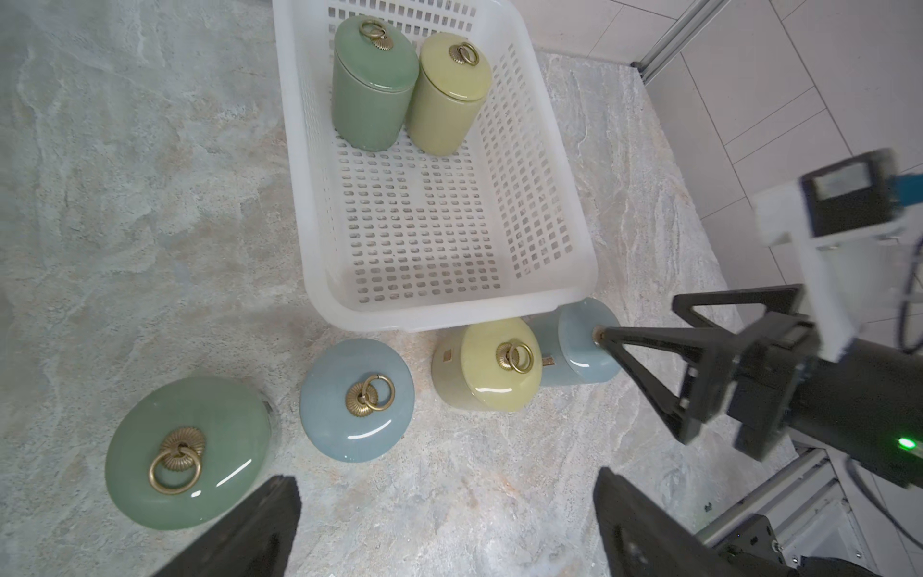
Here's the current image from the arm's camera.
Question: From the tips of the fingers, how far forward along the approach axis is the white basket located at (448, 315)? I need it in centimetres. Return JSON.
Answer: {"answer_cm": 15.7}

